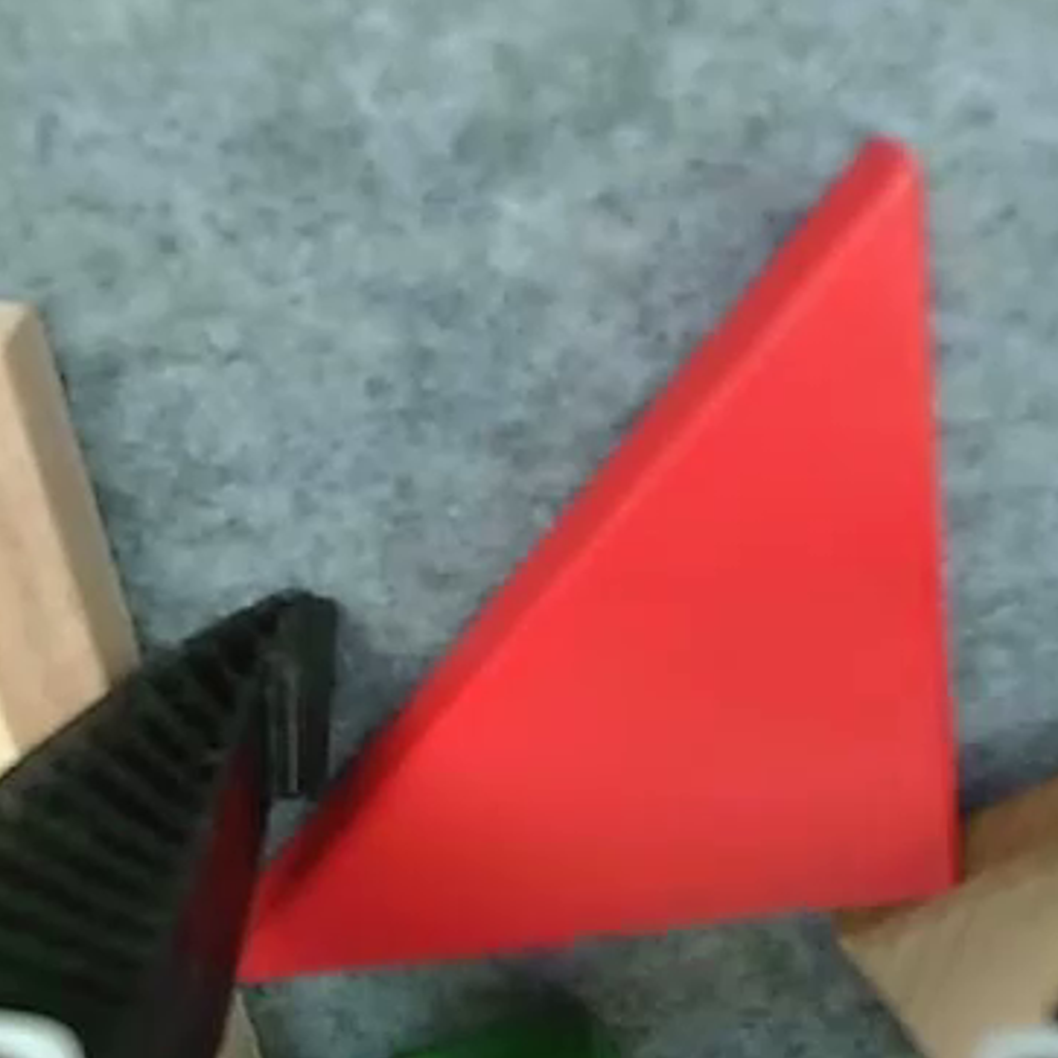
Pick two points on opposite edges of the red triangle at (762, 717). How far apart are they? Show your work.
Actual size ≈ 4.7 cm
Edges: (545, 538), (951, 874)
Size in the image = sqrt((951 - 545)^2 + (874 - 538)^2) = 527 px
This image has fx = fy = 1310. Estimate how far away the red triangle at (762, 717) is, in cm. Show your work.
Distance = focal length * actual size / size in the image = 1310 * 4.7 / 527 = 11.7 cm
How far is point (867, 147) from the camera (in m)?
0.095
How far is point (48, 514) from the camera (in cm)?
9.9
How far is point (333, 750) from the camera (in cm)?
12.2
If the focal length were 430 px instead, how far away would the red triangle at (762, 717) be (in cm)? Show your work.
Distance = focal length * actual size / size in the image = 430 * 4.7 / 527 = 3.8 cm
